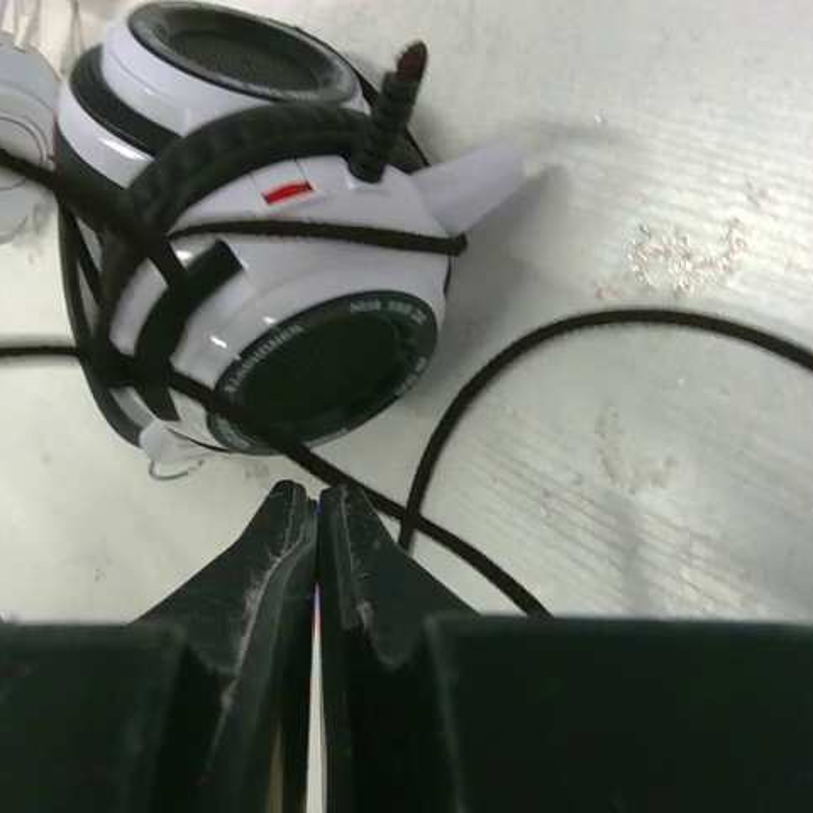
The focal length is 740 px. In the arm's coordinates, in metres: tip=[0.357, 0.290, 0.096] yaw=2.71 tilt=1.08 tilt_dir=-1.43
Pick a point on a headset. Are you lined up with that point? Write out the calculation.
Headset: pixel (224, 122)
Going straight down, the gripper lands at: (536, 461)
Error right in the picture ~ -0.031 m
Error up in the picture ~ 0.082 m
Picture right, in the arm's axes = (cos(yaw), sin(yaw)) = (cos(2.71), sin(2.71)) = (-0.908, 0.418)
Picture up, in the arm's axes = (-sin(yaw), cos(yaw)) = (-0.418, -0.908)
Move = error right * picture right + error up * picture up = -0.031 * (-0.908, 0.418) + 0.082 * (-0.418, -0.908) = (-0.006, -0.087) m
New position = tip + move = (0.357, 0.290) + (-0.006, -0.087) = (0.351, 0.203) m
Distance to move = sqrt((-0.006)**2 + (-0.087)**2) = 0.087 m
Lined up (within 0.02 m)? 0.087 >= 0.02, so no
